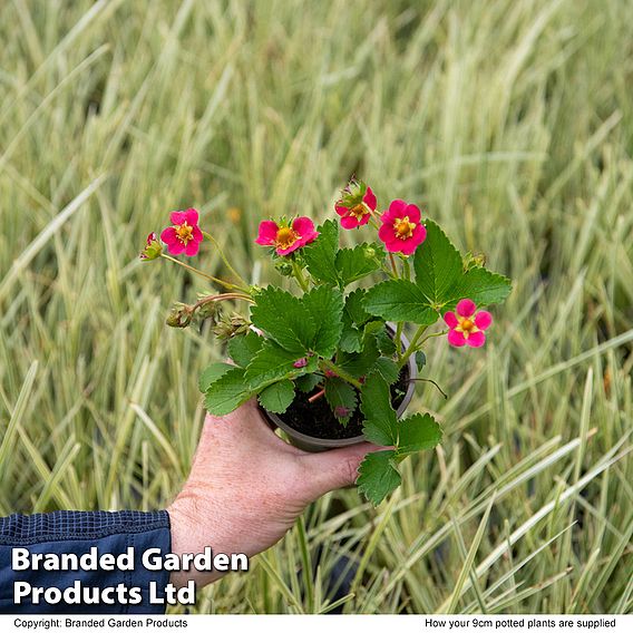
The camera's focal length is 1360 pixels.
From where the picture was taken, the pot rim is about 79.1 centimeters away.
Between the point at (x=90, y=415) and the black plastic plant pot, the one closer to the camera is the black plastic plant pot.
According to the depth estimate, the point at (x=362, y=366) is 75.1 centimeters from the camera.
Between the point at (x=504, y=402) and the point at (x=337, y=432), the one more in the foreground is the point at (x=337, y=432).
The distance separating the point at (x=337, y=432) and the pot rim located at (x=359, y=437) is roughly 1.8 centimeters.
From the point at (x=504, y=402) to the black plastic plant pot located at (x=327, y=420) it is 20.8 centimeters.
